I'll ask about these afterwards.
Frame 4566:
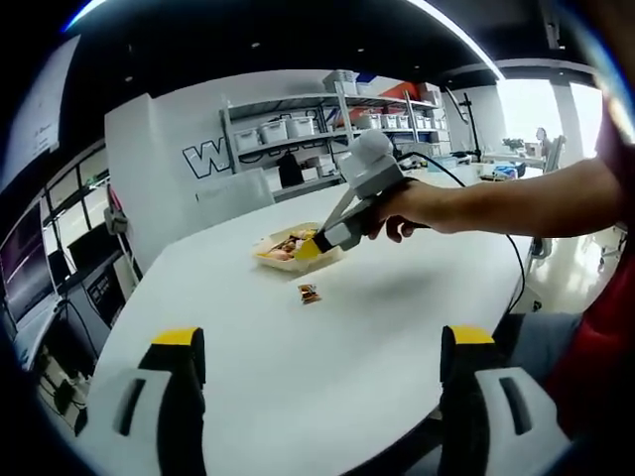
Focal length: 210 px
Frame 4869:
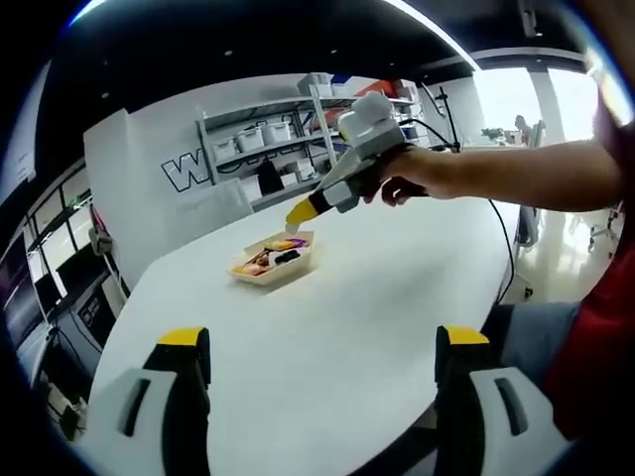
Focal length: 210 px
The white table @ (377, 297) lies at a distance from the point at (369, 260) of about 11 cm.
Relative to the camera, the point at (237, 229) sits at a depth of 92 cm.
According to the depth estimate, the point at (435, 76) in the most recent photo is 351 cm from the camera.
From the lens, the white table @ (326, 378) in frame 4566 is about 17 cm away.
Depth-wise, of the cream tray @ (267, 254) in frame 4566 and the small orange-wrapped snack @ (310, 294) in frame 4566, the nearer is the small orange-wrapped snack.
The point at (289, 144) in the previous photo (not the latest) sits 262 cm from the camera.
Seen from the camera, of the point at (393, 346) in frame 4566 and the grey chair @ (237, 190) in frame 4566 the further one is the grey chair @ (237, 190) in frame 4566.
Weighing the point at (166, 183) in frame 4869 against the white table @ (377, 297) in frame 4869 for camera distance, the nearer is the white table @ (377, 297) in frame 4869.
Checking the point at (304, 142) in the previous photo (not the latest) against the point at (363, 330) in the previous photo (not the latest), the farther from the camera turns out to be the point at (304, 142) in the previous photo (not the latest).
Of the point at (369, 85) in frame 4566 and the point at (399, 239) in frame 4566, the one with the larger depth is the point at (369, 85) in frame 4566.
